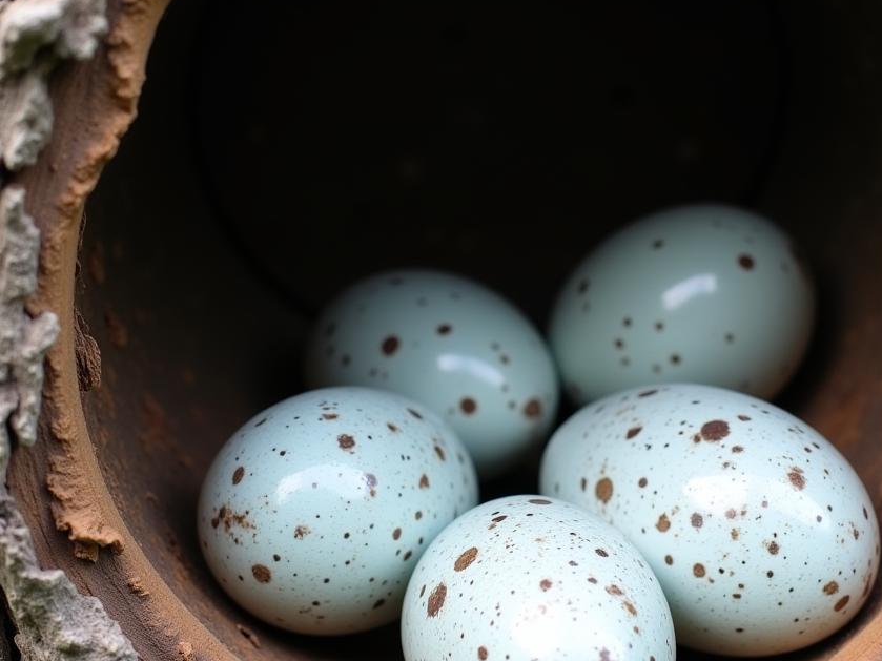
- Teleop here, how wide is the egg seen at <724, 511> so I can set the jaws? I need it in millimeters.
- About 19 millimeters.
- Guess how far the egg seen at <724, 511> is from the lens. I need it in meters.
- That's 0.168 meters.
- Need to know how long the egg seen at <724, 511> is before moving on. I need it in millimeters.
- Somewhere around 29 millimeters.
